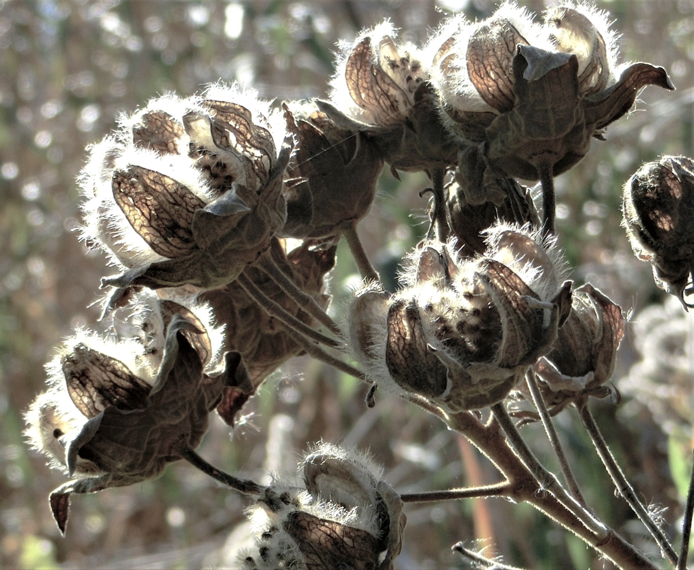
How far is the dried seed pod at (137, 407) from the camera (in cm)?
40.4
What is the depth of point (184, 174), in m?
0.396
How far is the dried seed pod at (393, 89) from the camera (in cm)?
41.8
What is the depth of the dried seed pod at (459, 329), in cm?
38.3
